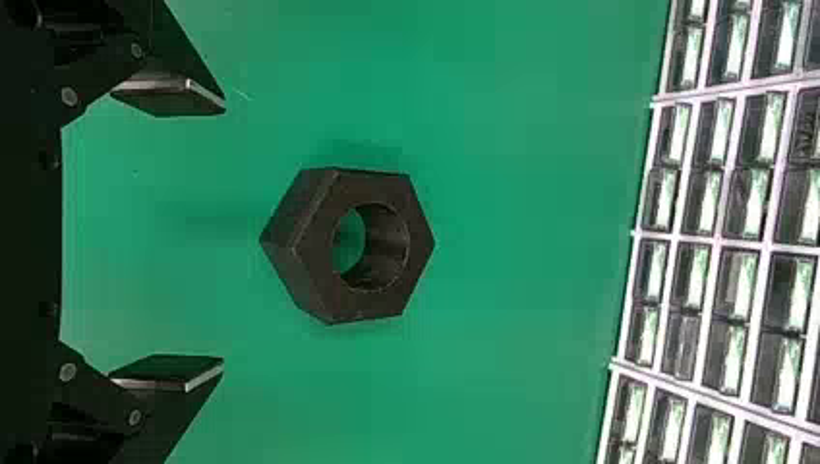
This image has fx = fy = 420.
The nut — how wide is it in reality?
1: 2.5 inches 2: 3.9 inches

2: 3.9 inches

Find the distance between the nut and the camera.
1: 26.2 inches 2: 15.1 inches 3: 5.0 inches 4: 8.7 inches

4: 8.7 inches

